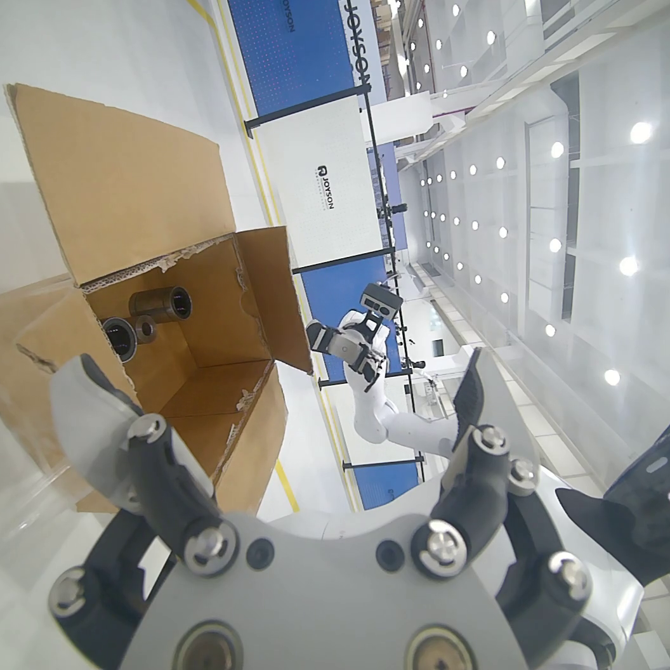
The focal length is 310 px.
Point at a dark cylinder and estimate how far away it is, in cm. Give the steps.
Location: (169, 303)
Edge pixels: (158, 288), (162, 322)
Size in pixels = sqrt((162 - 158)^2 + (322 - 288)^2) = 34 px
Actual size ≈ 4.8 cm
Distance from the camera = focal length * actual size / size in pixels = 310 * 4.8 / 34 = 43.8 cm
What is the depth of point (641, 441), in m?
4.122
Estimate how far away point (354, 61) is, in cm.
240.8
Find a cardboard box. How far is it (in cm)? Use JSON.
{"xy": [134, 194], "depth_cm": 24.0}
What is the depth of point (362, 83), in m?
2.468
